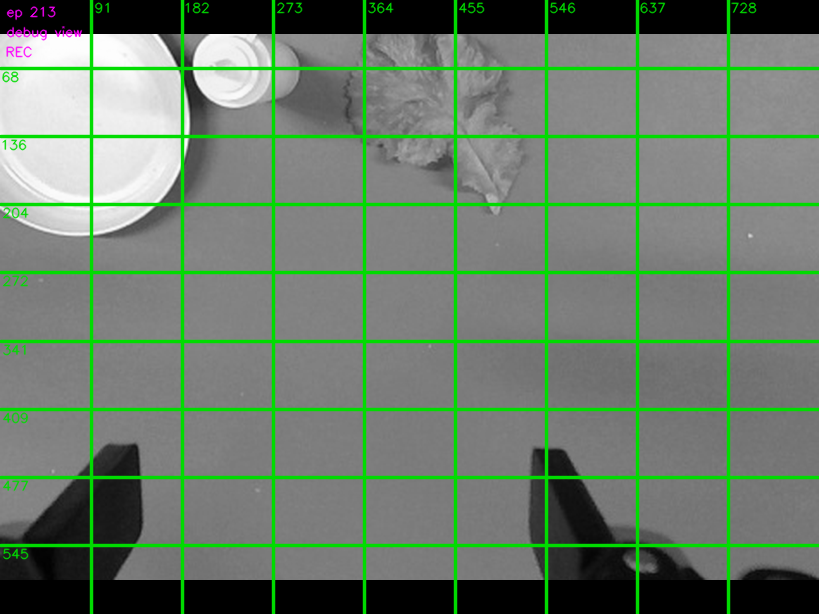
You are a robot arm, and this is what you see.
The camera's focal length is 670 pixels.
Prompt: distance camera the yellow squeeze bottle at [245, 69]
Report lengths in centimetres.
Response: 38.8cm

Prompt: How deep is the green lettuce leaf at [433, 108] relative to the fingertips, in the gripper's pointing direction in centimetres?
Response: 37.4cm

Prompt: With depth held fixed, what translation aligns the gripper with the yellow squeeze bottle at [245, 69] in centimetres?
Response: 6.8cm left, 12.1cm up

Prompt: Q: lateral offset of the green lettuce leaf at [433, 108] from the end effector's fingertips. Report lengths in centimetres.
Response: 5.2cm right

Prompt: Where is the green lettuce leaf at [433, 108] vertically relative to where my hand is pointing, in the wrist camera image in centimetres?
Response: 10.5cm up

